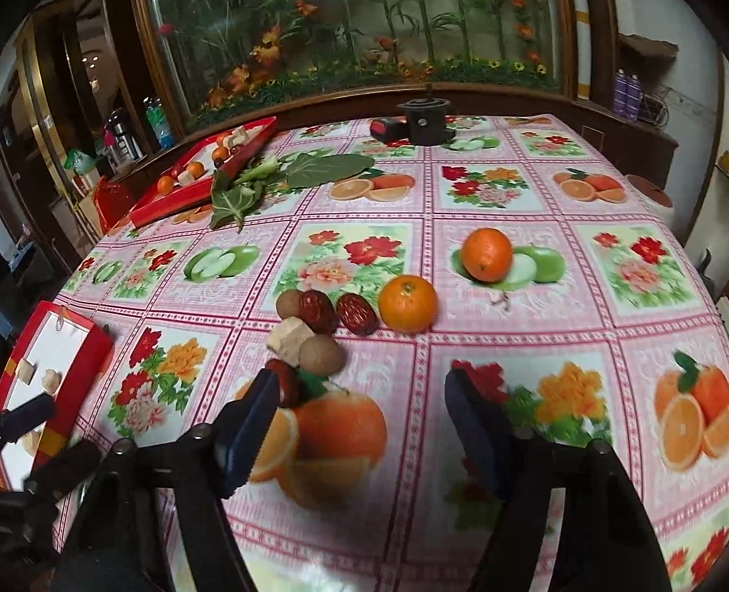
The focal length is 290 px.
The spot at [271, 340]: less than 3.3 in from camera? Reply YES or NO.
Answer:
NO
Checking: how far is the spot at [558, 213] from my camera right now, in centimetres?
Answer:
21.3 cm
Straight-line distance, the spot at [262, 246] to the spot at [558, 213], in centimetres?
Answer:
26.7 cm
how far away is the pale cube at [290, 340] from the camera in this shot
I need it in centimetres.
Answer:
15.2 cm
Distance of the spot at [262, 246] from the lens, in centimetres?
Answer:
24.5 cm
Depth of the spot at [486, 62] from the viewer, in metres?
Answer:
0.814 m
